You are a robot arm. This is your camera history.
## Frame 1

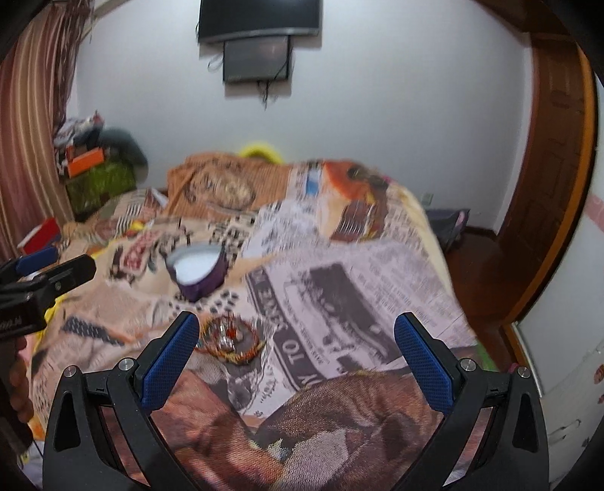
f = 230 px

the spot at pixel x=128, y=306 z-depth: 27.4 cm
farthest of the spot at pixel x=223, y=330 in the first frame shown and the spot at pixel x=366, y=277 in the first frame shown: The spot at pixel x=366, y=277 in the first frame shown
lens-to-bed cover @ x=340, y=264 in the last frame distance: 33.5 cm
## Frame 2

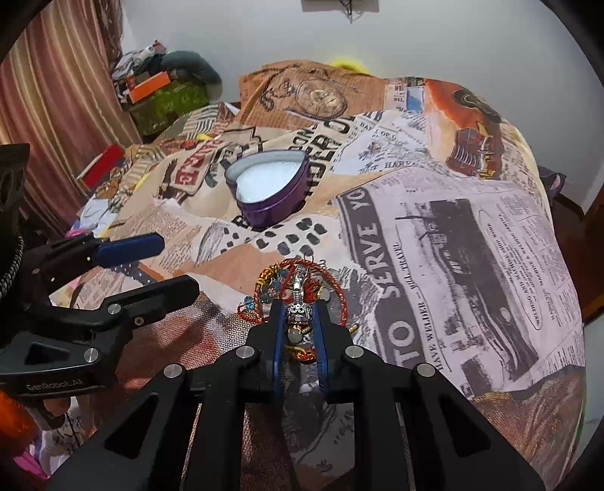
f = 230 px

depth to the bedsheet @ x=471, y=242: 16.2 cm
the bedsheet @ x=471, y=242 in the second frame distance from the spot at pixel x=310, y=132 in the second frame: 26.4 cm
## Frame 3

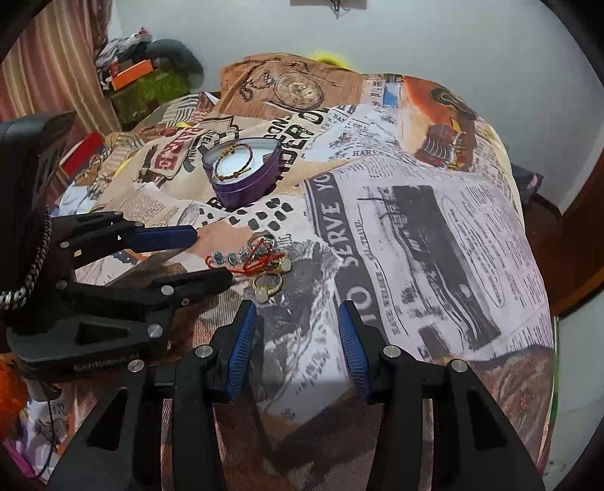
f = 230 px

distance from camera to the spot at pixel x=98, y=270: 20.0 cm
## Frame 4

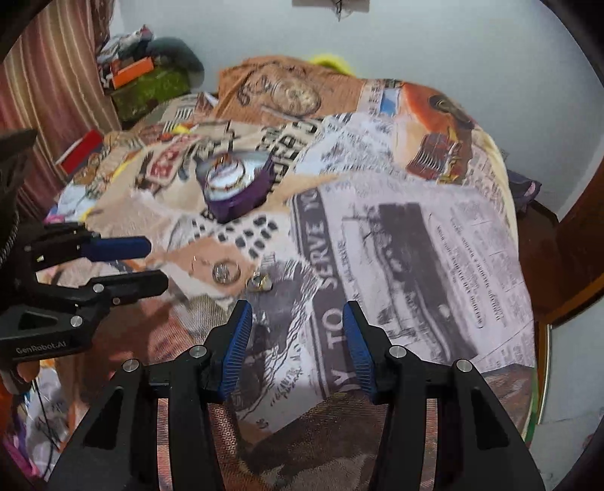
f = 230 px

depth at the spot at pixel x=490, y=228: 21.6 cm
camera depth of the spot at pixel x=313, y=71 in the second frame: 48.9 cm
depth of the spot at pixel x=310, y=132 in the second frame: 31.8 cm
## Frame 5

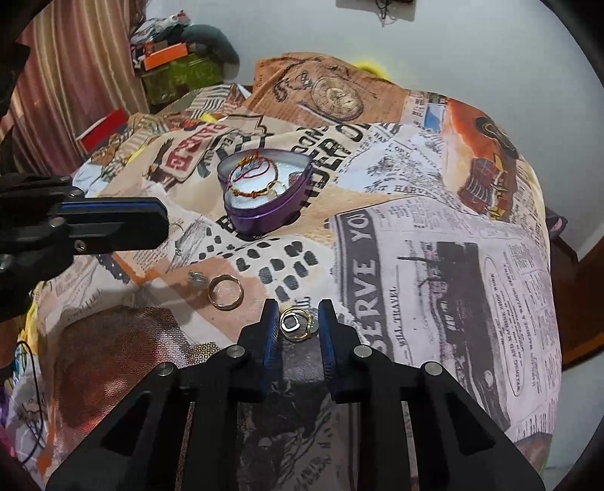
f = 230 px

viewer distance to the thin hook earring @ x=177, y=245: 20.1 cm
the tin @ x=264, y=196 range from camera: 20.9 cm
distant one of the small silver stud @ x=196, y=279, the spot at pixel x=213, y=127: The spot at pixel x=213, y=127
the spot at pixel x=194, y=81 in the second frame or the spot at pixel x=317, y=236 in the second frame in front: The spot at pixel x=317, y=236 in the second frame
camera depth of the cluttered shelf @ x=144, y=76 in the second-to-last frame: 90.3 cm
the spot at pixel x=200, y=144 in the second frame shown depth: 35.7 cm
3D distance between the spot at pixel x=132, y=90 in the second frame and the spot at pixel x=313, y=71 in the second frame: 123.7 cm
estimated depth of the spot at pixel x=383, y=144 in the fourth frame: 34.8 cm
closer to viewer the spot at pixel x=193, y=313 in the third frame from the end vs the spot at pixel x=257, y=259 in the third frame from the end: The spot at pixel x=193, y=313 in the third frame from the end
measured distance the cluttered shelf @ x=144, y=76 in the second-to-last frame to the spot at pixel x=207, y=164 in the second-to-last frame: 140.0 cm
